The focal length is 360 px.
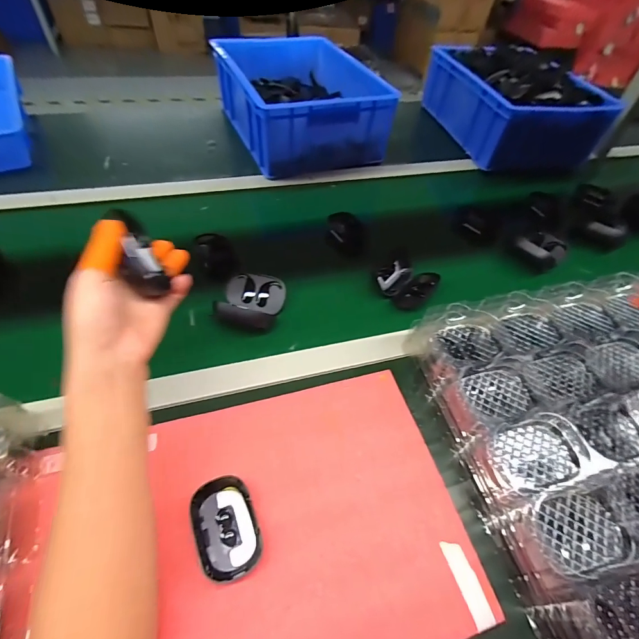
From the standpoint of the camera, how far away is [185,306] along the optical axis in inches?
21.26

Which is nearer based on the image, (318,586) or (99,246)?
(99,246)

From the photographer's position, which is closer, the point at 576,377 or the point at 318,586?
the point at 318,586

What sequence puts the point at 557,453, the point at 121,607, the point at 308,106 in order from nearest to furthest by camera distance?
1. the point at 121,607
2. the point at 557,453
3. the point at 308,106

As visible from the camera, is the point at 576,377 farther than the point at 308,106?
No

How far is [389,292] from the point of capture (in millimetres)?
581

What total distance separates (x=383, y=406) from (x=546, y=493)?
0.604ft

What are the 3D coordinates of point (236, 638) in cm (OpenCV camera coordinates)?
(-7.0, 27.0, 31.2)

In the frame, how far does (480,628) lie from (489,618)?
1.2 centimetres

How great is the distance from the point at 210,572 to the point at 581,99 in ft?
3.555

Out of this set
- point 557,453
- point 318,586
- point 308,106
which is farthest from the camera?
point 308,106

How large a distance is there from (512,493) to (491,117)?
0.769 m

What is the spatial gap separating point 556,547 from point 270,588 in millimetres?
268

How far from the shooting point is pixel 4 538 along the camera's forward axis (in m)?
0.308

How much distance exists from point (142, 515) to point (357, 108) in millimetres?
732

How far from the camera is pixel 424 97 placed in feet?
3.409

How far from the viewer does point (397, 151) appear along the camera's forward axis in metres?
1.081

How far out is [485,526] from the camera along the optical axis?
39.4 centimetres

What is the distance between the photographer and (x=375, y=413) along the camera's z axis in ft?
1.478

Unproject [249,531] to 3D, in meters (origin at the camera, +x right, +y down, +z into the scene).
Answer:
(-0.070, 0.210, 0.364)

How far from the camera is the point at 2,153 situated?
25.70 inches

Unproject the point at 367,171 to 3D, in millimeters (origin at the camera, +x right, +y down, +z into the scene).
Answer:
(105, -330, 808)

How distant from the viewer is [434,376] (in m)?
0.451
